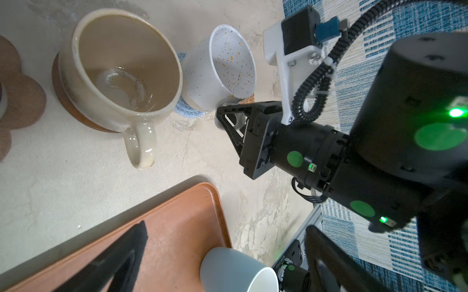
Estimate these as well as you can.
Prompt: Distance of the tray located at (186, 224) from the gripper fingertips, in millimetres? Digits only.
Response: 193

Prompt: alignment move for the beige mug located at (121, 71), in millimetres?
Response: 130 to the left, 68 up

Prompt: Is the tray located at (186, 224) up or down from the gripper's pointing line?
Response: down

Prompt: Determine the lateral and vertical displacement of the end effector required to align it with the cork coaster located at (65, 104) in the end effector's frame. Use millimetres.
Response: 167 to the left, 43 up

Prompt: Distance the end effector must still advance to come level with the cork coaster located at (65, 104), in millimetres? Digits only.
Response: 113

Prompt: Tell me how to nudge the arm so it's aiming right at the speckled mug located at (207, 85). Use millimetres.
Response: 19 to the left, 54 up

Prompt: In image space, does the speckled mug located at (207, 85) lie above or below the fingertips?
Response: above

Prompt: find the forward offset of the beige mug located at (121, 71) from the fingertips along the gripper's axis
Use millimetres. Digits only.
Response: 166

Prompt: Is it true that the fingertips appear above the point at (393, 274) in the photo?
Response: yes

